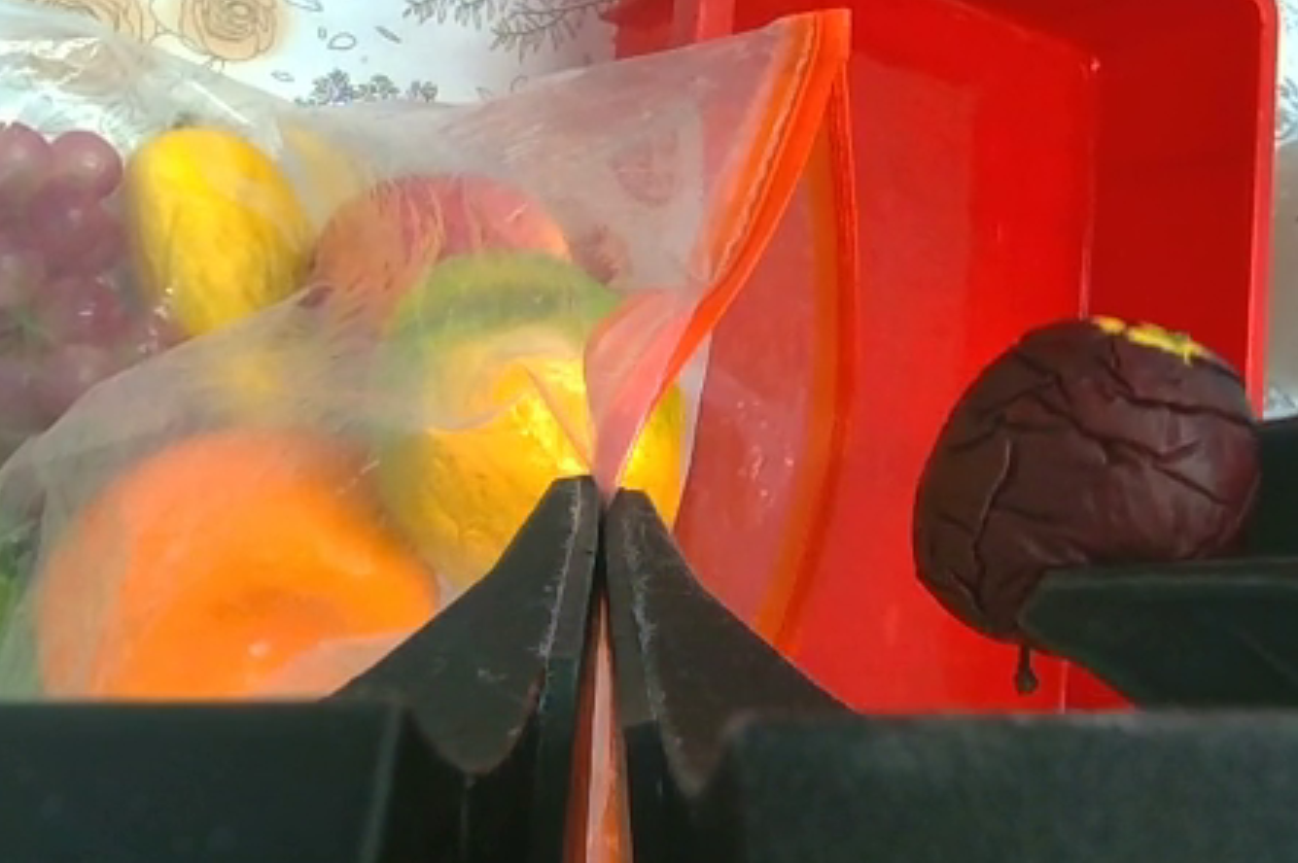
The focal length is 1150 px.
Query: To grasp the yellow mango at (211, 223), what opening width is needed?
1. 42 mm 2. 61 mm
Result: 1.
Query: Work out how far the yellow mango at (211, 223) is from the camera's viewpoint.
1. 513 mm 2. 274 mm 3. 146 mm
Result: 2.
